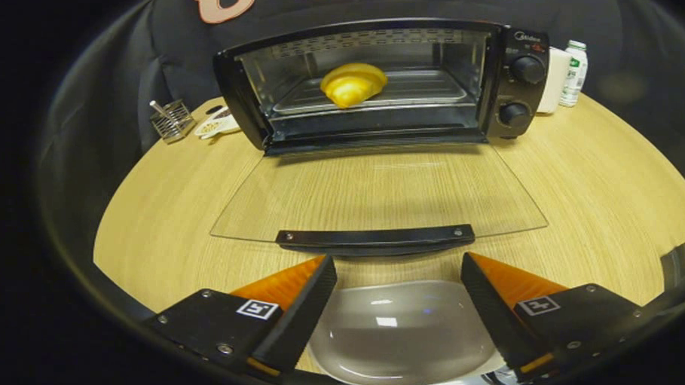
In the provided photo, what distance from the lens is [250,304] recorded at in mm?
91

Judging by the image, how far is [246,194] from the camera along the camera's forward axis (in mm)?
311

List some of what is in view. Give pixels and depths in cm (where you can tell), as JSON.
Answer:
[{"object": "toaster oven", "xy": [391, 82]}, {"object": "small wire holder", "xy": [172, 119]}, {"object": "white plate", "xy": [399, 335], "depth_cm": 14.7}, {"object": "wooden bench", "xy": [624, 196]}, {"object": "yellow food", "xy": [354, 84], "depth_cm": 25.2}]

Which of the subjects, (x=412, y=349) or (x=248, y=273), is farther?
(x=248, y=273)

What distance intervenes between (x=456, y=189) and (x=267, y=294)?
224 mm

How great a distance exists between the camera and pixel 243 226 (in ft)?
0.889

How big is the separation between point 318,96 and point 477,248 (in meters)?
0.308

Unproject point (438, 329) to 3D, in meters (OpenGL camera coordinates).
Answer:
(0.062, -0.116, -0.142)

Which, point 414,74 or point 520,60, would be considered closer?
point 520,60

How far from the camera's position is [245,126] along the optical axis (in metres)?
0.304

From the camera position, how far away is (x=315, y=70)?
1.323 feet

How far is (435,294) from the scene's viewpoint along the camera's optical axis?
0.165m

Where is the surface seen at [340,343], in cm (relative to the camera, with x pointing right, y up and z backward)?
(-1.0, -12.7, -15.0)

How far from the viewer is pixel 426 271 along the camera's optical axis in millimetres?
191

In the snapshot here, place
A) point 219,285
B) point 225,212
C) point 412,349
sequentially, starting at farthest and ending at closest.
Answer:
point 225,212
point 219,285
point 412,349

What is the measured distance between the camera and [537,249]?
0.561 ft

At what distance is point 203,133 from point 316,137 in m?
0.359

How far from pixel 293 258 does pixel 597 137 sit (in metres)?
0.545
